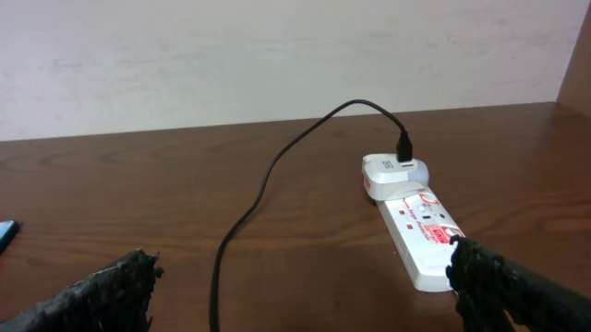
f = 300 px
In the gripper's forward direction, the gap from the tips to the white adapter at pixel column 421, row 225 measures 17.8 cm.
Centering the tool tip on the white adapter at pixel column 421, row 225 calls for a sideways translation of 12.9 cm right.
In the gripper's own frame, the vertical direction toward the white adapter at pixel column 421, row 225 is down.
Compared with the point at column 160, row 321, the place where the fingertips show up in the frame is higher.
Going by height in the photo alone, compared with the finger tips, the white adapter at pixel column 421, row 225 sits higher.
